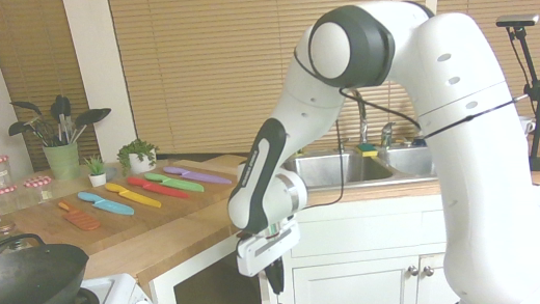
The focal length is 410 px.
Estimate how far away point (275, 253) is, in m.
0.999
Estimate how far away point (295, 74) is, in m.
0.665
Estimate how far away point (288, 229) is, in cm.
103.4
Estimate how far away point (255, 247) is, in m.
0.946
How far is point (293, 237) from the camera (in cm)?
104.7
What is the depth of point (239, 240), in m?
0.925
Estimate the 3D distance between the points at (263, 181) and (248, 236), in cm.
22.5
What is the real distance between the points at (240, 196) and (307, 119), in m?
0.206
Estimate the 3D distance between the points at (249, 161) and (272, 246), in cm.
29.1
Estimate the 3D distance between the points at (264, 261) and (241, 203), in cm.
22.0
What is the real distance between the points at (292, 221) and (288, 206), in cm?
18.2
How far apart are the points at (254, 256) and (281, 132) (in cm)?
34.7
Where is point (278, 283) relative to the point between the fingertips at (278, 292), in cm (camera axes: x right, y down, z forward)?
0.0, -2.5, -2.0
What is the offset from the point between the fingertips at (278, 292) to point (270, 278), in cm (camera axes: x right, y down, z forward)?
-2.1, -3.9, -2.6
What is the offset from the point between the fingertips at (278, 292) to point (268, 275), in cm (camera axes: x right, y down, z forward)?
-2.6, -4.7, -2.8
